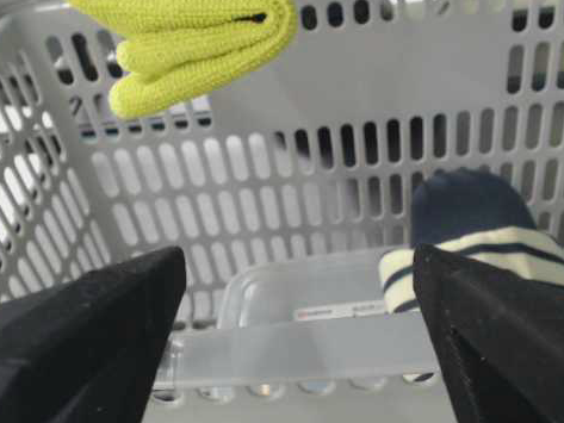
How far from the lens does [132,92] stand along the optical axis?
300mm

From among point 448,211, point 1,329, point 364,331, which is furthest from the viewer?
point 448,211

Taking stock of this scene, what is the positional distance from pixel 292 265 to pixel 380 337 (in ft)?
0.852

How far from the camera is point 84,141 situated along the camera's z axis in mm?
465

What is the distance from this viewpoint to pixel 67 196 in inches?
18.03

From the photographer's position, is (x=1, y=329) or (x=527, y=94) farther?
(x=527, y=94)

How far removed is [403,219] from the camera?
0.487 meters

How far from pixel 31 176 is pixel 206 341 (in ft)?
0.735

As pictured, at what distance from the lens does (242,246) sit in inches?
19.78

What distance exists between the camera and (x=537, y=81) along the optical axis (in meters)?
0.440

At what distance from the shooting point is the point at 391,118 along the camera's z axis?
1.471 ft

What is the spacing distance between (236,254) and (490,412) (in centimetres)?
39.3

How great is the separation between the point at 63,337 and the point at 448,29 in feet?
1.168

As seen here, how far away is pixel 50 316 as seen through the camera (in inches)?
4.13

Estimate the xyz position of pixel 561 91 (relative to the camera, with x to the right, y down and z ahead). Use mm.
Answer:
(155, -67, 433)

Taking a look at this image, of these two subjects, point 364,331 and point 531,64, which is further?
point 531,64

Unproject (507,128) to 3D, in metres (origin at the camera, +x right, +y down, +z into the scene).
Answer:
(0.131, -0.049, 0.453)

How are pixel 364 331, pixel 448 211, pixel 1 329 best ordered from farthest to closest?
pixel 448 211 > pixel 364 331 > pixel 1 329

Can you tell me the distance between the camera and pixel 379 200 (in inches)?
19.31

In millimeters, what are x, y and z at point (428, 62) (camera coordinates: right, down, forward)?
(80, -81, 425)

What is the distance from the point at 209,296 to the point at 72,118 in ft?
0.470

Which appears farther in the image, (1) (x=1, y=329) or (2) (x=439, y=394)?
(2) (x=439, y=394)

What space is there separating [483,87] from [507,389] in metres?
0.334
